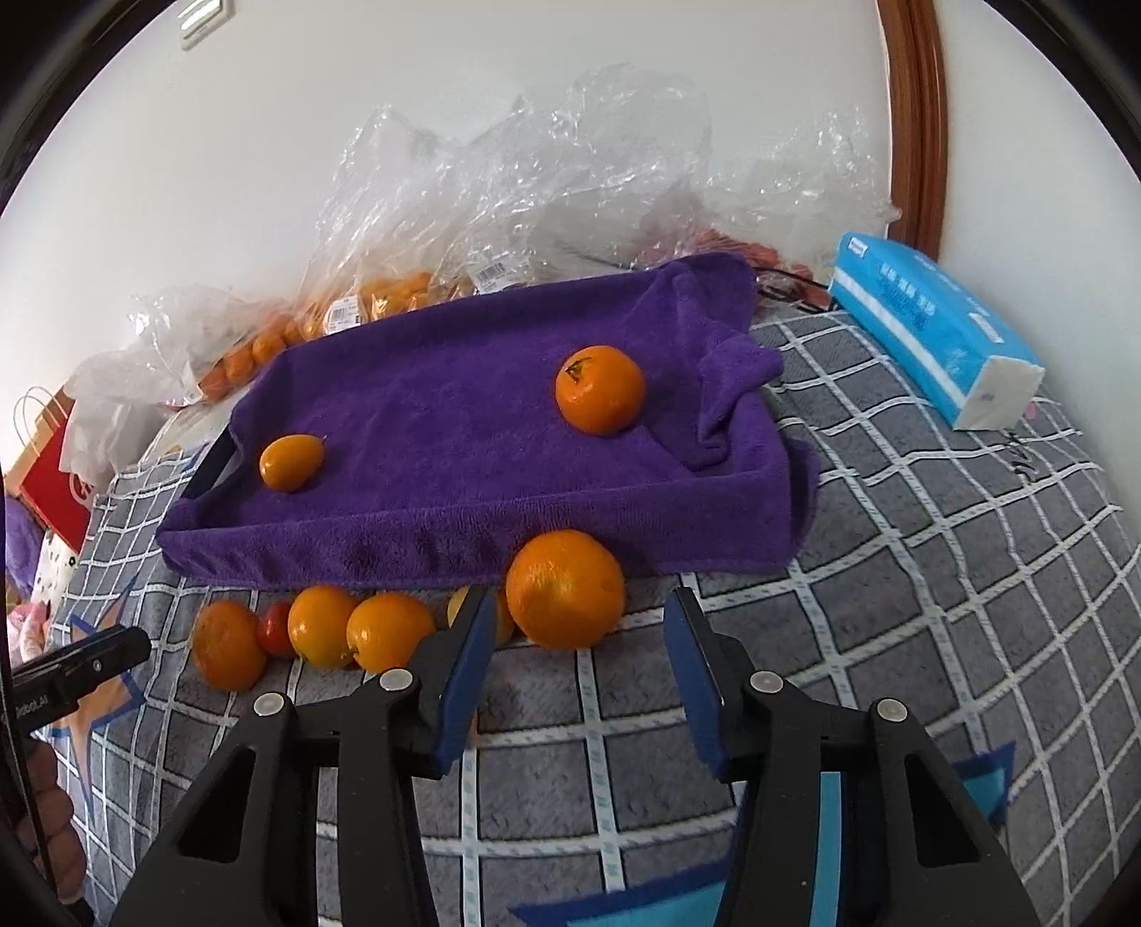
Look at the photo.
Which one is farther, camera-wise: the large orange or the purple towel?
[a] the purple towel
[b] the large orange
[a] the purple towel
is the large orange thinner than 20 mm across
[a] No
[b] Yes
[a] No
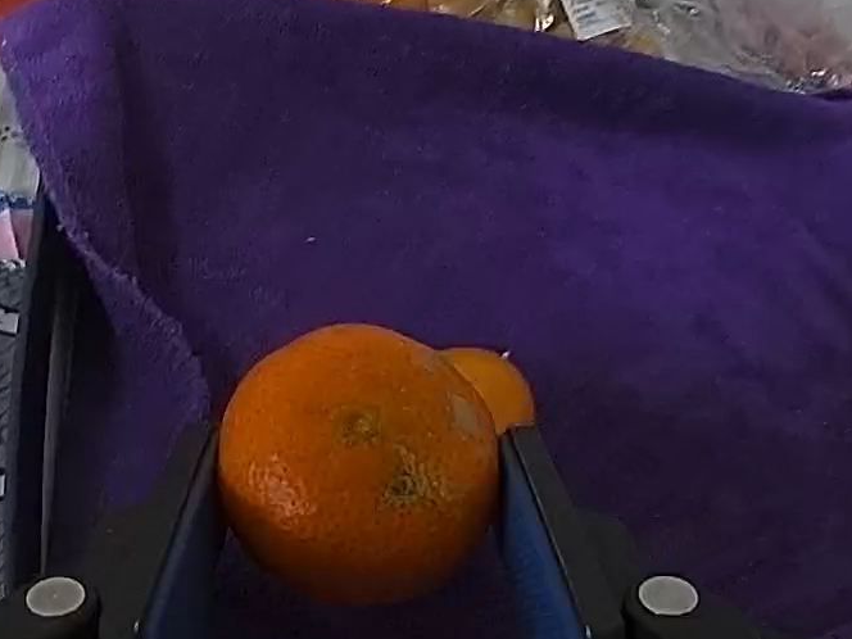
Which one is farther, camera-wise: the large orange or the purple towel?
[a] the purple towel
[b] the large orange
[a] the purple towel
